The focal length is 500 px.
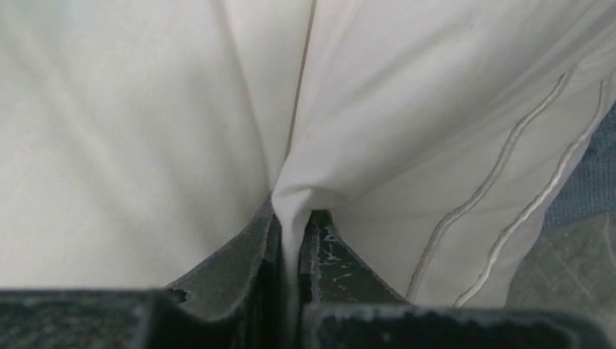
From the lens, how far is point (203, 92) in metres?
0.159

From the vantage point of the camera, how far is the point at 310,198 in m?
0.127

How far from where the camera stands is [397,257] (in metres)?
0.162

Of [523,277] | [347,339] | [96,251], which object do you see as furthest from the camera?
[523,277]

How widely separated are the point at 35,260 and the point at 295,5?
0.374ft

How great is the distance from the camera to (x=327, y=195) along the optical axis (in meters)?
0.129

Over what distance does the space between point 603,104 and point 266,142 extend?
123 mm

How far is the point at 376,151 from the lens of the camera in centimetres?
12.9

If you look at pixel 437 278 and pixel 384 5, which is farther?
pixel 437 278

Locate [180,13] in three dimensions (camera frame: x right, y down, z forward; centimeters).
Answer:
(-4.1, -5.2, 15.9)

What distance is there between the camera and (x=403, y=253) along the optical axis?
16.3 cm

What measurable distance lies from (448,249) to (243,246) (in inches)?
3.55

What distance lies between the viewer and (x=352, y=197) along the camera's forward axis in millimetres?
135

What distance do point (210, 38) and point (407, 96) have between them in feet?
0.224

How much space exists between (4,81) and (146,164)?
0.200 feet

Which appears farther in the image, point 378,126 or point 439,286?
point 439,286

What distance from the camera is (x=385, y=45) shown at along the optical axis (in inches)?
5.03

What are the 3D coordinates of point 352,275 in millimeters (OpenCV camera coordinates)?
(8, 17, 88)

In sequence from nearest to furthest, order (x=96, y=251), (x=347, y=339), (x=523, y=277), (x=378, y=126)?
(x=347, y=339)
(x=378, y=126)
(x=96, y=251)
(x=523, y=277)

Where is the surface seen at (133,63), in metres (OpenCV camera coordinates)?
(-0.056, -0.036, 0.160)

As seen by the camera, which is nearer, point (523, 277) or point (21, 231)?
point (21, 231)

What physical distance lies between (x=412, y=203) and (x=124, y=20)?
0.111 m

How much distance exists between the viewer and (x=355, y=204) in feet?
0.495
